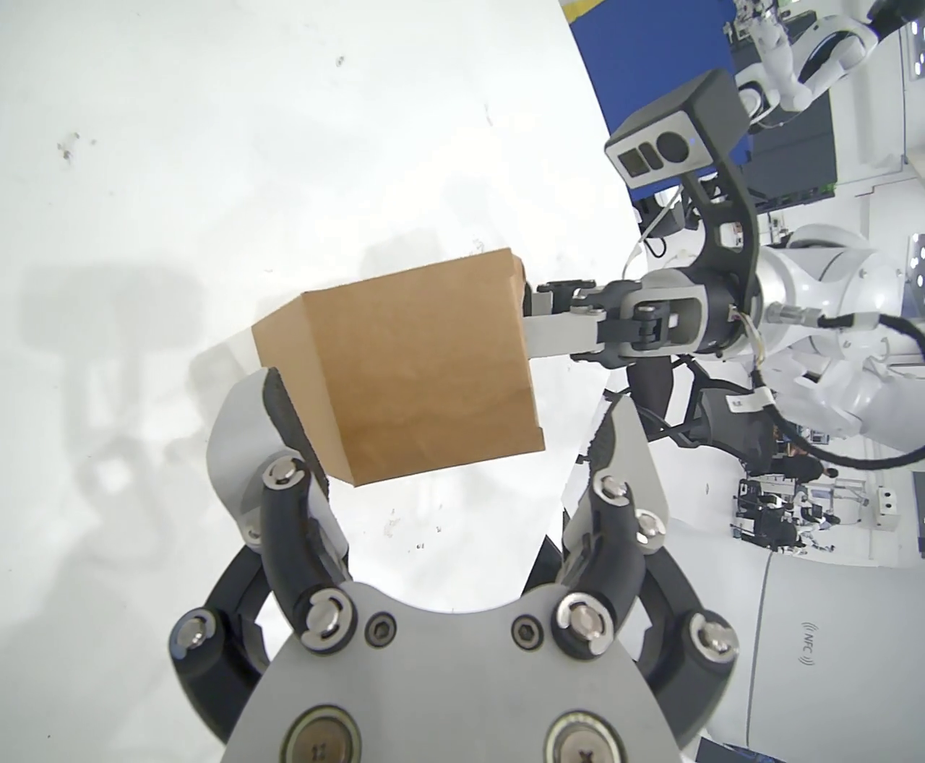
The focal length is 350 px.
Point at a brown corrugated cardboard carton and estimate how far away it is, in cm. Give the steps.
Location: (406, 372)
Endpoints: (383, 277), (420, 472)
Apparent span = √((420 − 383)² + (472 − 277)²) = 198 px
Actual span ≈ 7.8 cm
Depth = focal length × actual span ÷ apparent span = 350 × 7.8 ÷ 198 = 13.8 cm
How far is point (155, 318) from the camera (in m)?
0.158
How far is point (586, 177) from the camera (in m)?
0.467
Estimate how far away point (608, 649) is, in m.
0.056
